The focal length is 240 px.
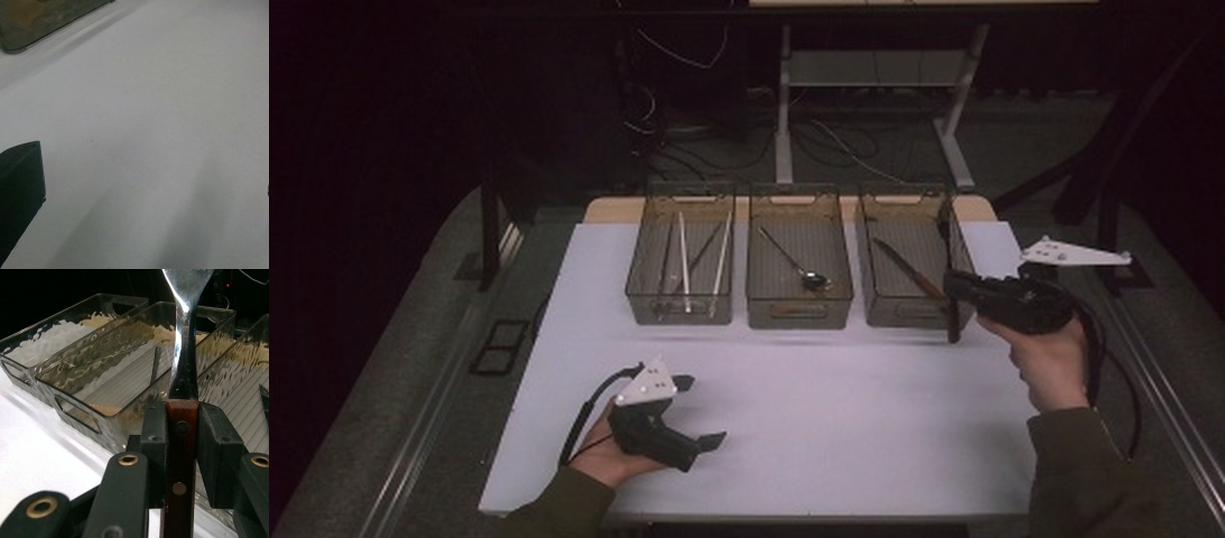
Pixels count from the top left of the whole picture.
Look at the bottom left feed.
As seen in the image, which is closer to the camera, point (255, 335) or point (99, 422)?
point (99, 422)

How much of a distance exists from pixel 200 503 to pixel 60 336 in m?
0.438

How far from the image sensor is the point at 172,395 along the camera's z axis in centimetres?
8.3

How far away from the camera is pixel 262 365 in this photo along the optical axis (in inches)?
14.00

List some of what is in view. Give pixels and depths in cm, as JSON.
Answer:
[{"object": "fork", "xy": [183, 353], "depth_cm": 7.8}]

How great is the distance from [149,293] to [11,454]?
4.420 feet

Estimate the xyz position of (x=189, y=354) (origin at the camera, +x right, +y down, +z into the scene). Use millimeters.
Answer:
(18, -16, 78)

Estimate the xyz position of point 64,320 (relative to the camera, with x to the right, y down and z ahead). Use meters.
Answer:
(-0.144, -0.173, 0.518)

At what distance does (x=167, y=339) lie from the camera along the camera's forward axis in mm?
475

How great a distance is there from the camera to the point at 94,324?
1.888 feet

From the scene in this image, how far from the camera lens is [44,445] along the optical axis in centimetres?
33.6

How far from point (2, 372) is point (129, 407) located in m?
0.399

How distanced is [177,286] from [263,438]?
238 mm

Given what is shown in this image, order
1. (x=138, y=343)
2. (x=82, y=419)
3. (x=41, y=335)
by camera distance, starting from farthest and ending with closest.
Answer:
(x=41, y=335) > (x=138, y=343) > (x=82, y=419)

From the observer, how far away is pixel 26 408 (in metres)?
0.412

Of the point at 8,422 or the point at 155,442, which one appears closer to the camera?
the point at 155,442

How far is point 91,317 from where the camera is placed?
0.563m

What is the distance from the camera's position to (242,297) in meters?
1.551
